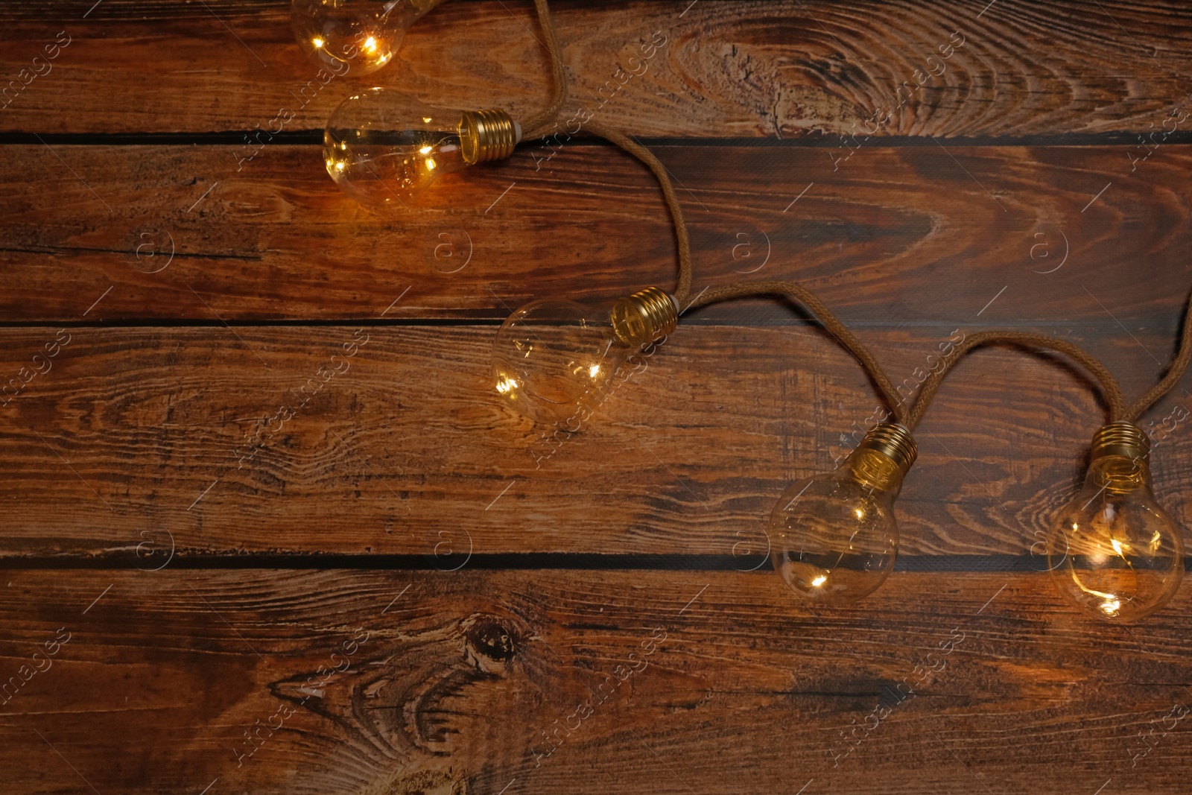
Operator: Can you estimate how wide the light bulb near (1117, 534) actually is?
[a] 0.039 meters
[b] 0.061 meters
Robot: [b] 0.061 meters
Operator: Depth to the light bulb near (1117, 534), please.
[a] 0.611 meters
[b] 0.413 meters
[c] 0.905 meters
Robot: [a] 0.611 meters
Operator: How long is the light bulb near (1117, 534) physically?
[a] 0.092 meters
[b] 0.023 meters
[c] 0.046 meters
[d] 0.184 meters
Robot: [a] 0.092 meters
